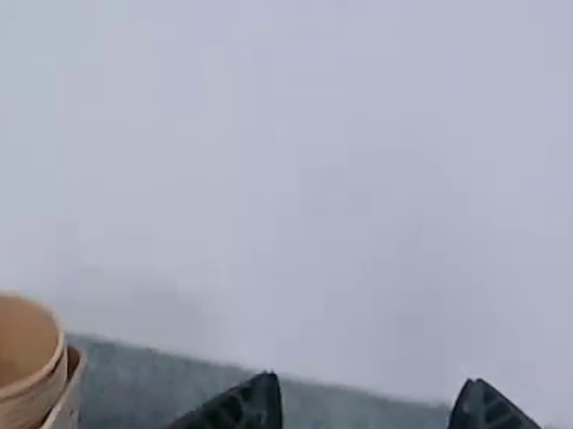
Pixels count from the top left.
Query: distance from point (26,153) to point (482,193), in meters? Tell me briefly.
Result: The straight-line distance between point (26,153) and point (482,193) is 0.335 m.
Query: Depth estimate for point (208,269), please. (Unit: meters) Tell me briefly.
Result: The depth of point (208,269) is 0.560 m.
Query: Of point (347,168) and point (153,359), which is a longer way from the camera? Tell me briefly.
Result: Of point (347,168) and point (153,359), the one farther from the camera is point (153,359).
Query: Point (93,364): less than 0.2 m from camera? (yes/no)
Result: No
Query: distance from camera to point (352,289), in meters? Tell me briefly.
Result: The distance between the lens and point (352,289) is 0.556 m.
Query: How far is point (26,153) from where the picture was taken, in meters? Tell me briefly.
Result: Along the camera's viewing axis, point (26,153) is 0.521 m out.
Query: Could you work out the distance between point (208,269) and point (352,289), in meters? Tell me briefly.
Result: The distance of point (208,269) from point (352,289) is about 0.117 m.
